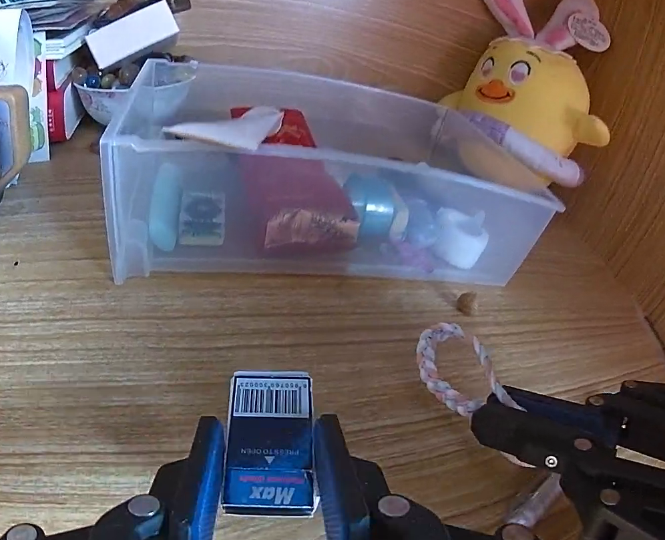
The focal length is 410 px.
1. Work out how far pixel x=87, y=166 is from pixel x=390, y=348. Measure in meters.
Best guess: 0.250m.
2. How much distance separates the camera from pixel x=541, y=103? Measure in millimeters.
335mm from the camera.
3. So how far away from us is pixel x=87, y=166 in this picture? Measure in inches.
Depth: 10.3in.
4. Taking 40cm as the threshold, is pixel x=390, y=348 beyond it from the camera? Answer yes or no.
no
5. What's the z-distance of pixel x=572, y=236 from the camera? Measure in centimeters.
Around 40.1cm.
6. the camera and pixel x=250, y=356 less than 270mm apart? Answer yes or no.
yes
